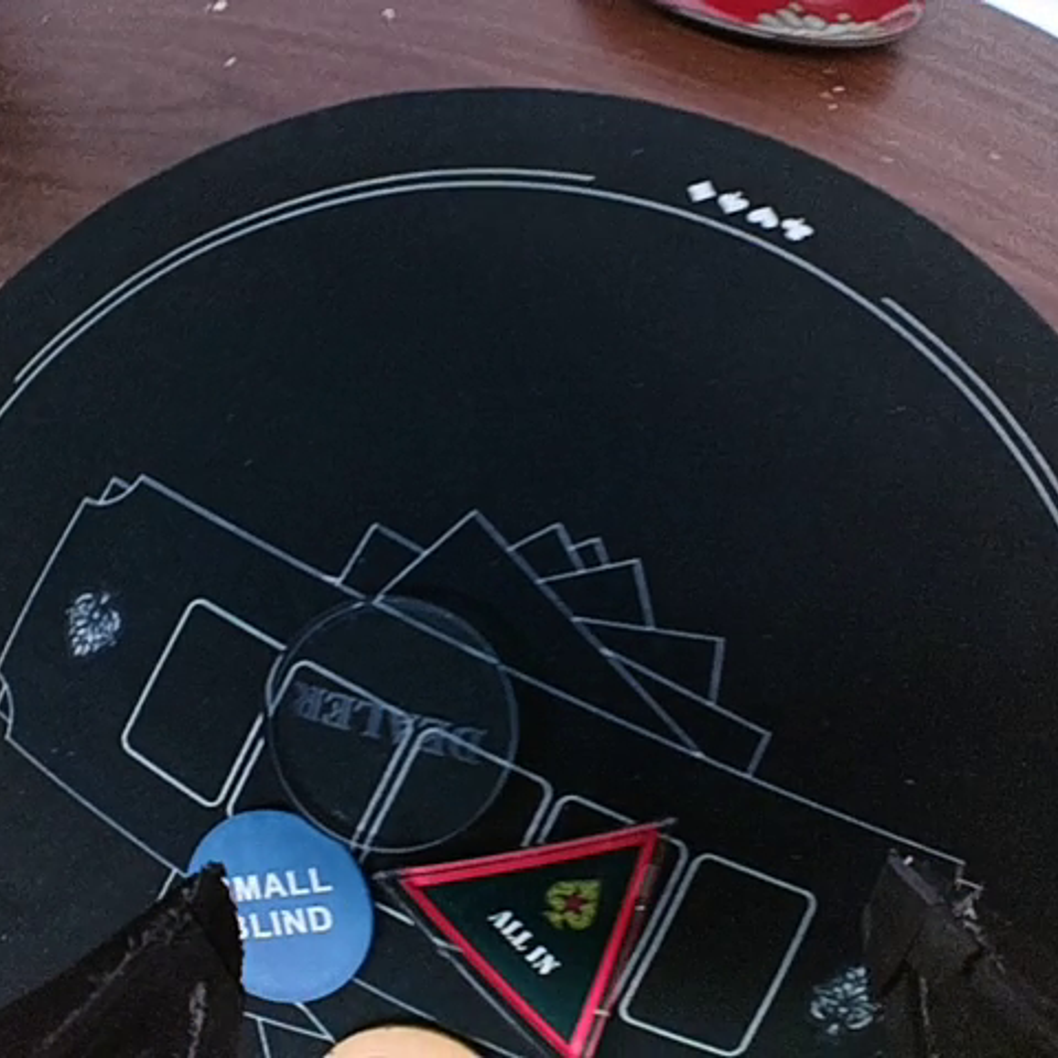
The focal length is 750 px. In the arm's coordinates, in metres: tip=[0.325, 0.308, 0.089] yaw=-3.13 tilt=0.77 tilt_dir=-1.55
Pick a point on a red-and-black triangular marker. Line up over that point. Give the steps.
Red-and-black triangular marker: pixel (545, 920)
Spot straight below the gripper: (564, 870)
Gap right in the picture ~ -0.005 m
Gap up in the picture ~ -0.012 m
Picture right, in the arm's axes = (cos(yaw), sin(yaw)) = (cos(-3.13), sin(-3.13)) = (-1.000, -0.012)
Picture up, in the arm's axes = (-sin(yaw), cos(yaw)) = (0.012, -1.000)
Move = gap right * picture right + gap up * picture up = -0.005 * (-1.000, -0.012) + (-0.012) * (0.012, -1.000) = (0.005, 0.012) m
New position = tip + move = (0.325, 0.308) + (0.005, 0.012) = (0.330, 0.320) m
Length of the move = sqrt(0.005**2 + 0.012**2) = 0.013 m
Lined up already (within 0.02 m)? 0.013 < 0.02, so yes
